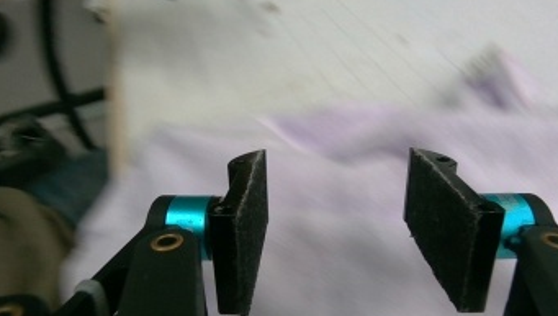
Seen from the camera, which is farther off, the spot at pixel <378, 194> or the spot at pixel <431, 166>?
The spot at pixel <378, 194>.

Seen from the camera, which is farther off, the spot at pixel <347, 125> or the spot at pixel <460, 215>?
The spot at pixel <347, 125>.

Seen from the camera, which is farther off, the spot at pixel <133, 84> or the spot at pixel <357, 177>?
The spot at pixel <133, 84>.

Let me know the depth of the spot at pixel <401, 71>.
29.4 centimeters.

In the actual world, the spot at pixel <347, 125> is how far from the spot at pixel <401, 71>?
7.9 centimeters.

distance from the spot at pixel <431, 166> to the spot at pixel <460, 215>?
1.9 centimeters.

